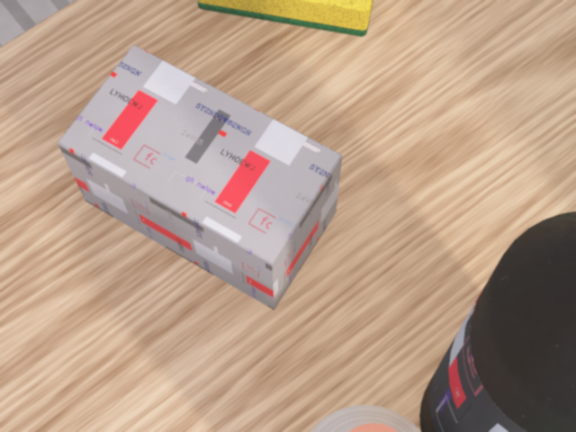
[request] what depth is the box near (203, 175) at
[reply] 18.3 in
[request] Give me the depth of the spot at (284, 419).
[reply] 19.4 in
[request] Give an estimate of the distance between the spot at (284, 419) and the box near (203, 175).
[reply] 5.2 in
